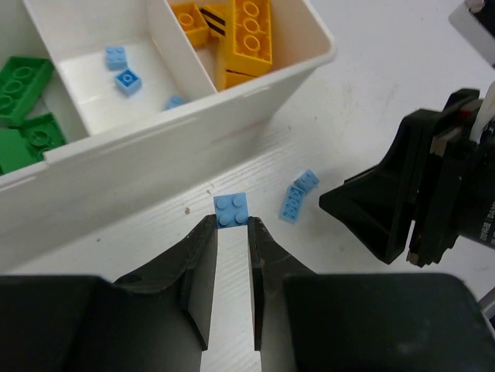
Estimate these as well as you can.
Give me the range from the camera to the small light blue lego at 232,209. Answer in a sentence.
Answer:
Seen from the camera, the small light blue lego at 232,209 lies at a depth of 5.8 inches.
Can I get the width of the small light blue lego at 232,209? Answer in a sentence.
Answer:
Width-wise, the small light blue lego at 232,209 comes in at 0.6 inches.
